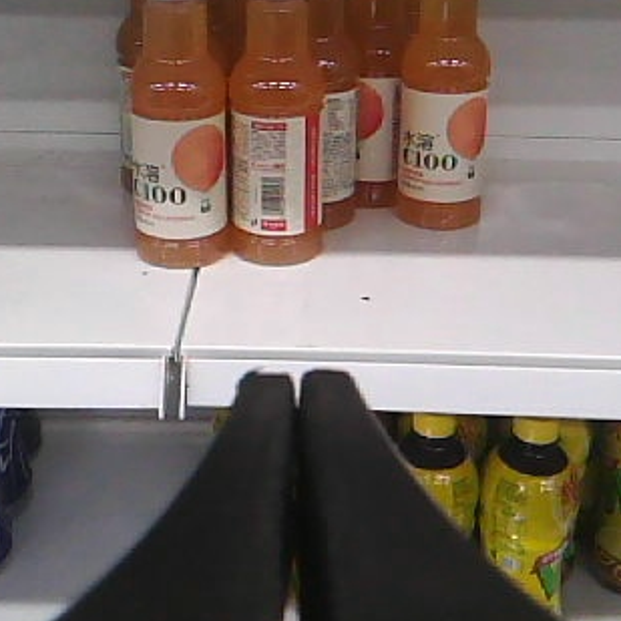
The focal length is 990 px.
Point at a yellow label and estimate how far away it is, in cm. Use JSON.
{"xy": [525, 513], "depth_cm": 67.5}
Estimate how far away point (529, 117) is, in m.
0.87
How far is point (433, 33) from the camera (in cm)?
69.6
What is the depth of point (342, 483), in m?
0.09
